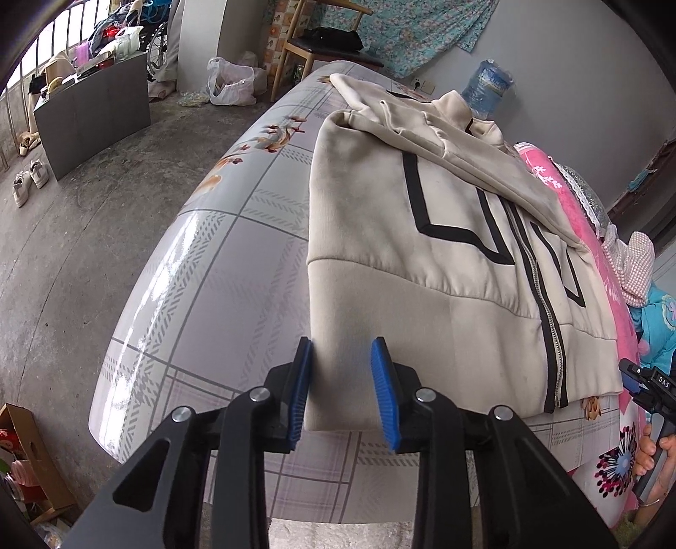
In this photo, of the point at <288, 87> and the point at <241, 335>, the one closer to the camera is the point at <241, 335>.
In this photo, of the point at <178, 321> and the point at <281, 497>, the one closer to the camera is the point at <281, 497>.
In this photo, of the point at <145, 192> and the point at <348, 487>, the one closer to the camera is the point at <348, 487>.
